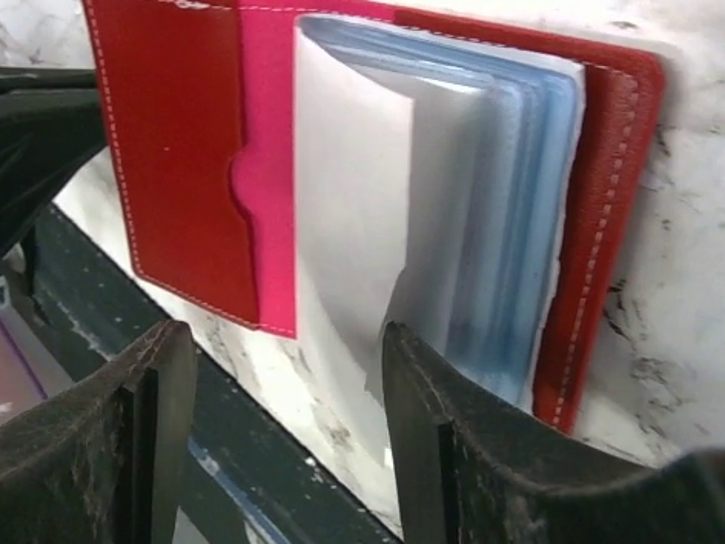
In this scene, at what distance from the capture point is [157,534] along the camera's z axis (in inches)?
4.33

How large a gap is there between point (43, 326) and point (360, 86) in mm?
339

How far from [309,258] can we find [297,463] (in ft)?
0.380

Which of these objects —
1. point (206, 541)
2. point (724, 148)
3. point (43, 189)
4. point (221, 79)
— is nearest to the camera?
point (724, 148)

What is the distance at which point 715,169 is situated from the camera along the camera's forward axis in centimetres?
11.7

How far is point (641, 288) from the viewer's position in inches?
5.30

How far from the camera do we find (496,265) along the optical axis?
0.462ft

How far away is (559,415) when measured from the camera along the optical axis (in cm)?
15.4

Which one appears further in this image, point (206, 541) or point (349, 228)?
point (206, 541)

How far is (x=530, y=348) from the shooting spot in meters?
0.149

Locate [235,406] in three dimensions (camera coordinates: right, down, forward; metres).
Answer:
(-0.053, 0.055, 0.274)

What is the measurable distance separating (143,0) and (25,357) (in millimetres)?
368

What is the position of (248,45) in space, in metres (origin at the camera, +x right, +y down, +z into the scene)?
(-0.028, -0.055, 0.159)

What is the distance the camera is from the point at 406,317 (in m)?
0.155

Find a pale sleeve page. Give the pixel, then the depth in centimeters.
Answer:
(354, 215), 15.1 centimeters

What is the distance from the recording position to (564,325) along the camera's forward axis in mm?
144

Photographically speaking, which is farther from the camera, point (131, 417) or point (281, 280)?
point (281, 280)

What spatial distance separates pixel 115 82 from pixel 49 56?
105 millimetres
